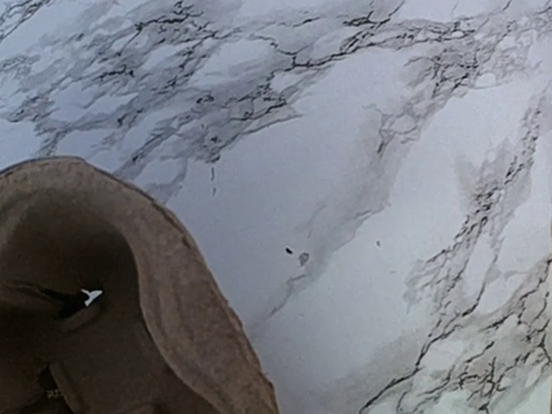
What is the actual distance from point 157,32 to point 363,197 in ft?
0.444

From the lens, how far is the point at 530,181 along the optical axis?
191 mm

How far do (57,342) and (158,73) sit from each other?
0.454ft

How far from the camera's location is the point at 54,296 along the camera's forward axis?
4.88 inches

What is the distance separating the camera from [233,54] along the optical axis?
0.679ft

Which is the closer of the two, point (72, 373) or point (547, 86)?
point (72, 373)

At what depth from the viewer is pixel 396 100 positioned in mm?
200

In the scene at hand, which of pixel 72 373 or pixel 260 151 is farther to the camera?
pixel 260 151

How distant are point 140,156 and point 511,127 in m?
0.184

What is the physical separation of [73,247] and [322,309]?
0.111 metres

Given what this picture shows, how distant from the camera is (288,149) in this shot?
198 millimetres

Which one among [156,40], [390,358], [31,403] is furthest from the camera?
[156,40]

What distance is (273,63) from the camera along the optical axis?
0.674 ft

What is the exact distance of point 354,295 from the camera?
0.186 metres

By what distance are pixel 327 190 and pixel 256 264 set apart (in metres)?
0.045

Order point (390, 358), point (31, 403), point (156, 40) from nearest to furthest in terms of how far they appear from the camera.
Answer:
point (31, 403) → point (390, 358) → point (156, 40)

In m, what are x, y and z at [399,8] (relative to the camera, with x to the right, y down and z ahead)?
(0.067, -0.105, 0.209)

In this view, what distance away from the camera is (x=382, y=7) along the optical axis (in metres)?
0.209

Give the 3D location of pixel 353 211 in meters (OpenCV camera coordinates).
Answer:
(0.034, 0.002, 0.192)

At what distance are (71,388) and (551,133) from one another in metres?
0.245

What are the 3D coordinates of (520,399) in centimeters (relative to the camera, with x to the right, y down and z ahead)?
(11.9, 9.1, 17.3)

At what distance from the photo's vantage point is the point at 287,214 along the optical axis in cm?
19.3

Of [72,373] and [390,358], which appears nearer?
[72,373]
